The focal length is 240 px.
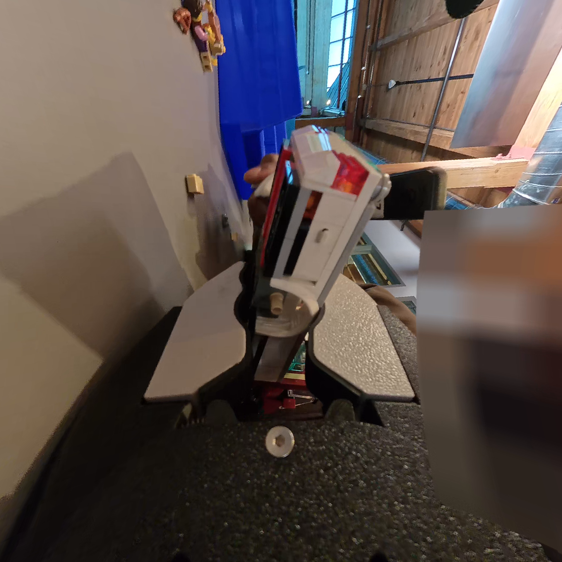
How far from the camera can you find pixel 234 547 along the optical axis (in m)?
0.04

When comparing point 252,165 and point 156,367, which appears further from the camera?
point 252,165

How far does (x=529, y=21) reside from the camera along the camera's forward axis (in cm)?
146.4

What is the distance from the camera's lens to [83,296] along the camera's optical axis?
0.219ft

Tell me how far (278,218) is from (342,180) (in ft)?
0.07

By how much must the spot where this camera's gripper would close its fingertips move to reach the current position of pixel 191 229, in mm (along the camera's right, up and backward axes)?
(-61, 26, -19)

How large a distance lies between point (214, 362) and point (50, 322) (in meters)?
0.04

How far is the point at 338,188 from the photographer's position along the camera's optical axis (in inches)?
2.44

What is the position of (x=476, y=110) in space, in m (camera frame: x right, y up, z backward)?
(1.446, 1.258, -1.739)

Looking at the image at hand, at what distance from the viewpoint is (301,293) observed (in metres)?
0.08

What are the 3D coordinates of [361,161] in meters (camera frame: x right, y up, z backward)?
(0.021, 0.032, -0.063)

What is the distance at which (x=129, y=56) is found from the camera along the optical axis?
0.10m

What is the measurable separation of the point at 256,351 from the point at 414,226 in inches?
170.88

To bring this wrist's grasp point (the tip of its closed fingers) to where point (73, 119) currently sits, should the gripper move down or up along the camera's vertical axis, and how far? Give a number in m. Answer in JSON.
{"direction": "up", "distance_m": 0.037}

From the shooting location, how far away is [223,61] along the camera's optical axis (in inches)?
12.11

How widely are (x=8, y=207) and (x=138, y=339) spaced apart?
5.7 centimetres

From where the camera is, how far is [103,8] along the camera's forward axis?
0.277ft

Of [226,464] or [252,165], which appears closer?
[226,464]

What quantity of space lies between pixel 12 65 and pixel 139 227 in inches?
2.05

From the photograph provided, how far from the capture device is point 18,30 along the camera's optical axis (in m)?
0.05

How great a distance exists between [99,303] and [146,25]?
0.462 ft

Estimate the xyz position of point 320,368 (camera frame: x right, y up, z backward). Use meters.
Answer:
(0.012, -0.026, -0.069)

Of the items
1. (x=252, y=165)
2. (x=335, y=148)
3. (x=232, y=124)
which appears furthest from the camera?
(x=252, y=165)

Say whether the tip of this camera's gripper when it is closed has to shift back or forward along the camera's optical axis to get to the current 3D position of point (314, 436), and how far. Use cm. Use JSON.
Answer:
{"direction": "back", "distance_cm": 9.4}

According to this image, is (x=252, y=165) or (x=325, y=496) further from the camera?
(x=252, y=165)

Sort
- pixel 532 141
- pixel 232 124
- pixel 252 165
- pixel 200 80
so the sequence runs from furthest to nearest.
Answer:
1. pixel 532 141
2. pixel 252 165
3. pixel 232 124
4. pixel 200 80

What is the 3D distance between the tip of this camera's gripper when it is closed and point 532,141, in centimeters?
266.2
